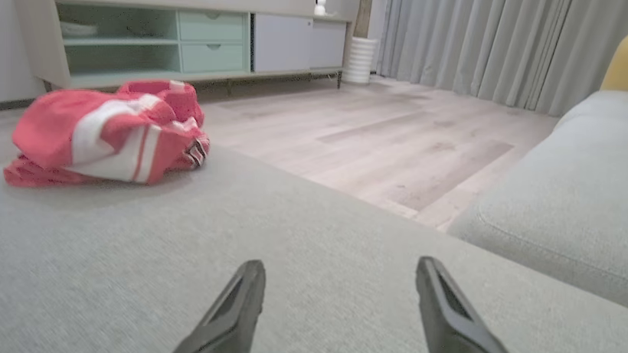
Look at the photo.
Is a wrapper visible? nope
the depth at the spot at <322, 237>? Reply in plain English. Maybe 0.3 metres.
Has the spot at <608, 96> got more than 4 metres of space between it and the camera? nope
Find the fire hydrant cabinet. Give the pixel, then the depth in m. I can't tell, because I don't see any fire hydrant cabinet.
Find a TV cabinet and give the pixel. <151, 34>
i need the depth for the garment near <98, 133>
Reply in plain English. Around 0.3 metres.
